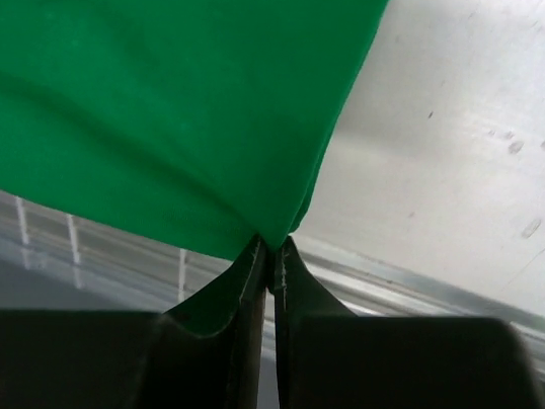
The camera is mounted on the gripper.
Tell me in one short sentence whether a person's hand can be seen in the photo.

No, there is no person's hand in view.

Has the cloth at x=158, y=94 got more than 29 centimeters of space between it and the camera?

no

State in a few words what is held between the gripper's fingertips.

A corner of the green cloth

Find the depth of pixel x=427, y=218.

23.8 centimeters

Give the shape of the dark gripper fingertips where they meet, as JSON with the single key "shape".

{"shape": "tapered"}

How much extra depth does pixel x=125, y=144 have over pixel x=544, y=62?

3.7 centimeters

